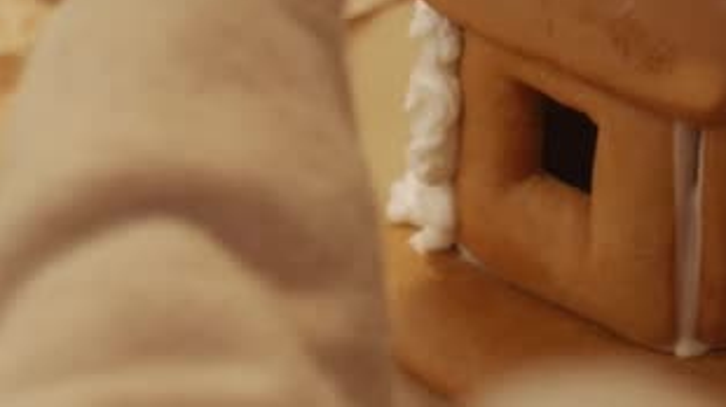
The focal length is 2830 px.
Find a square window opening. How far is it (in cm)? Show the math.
Pixel: (567, 143)
Opposite edges: (553, 99), (586, 192)
Span in the image = √((586 − 553)² + (192 − 99)²) = 99 px
True span ≈ 3.2 cm
Distance = focal length × true span / span in the image = 2830 × 3.2 / 99 = 91.5 cm
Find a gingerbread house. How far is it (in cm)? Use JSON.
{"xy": [670, 104], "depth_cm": 84.4}
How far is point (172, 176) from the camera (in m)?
0.66
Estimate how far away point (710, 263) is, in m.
0.87
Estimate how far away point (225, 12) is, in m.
0.67
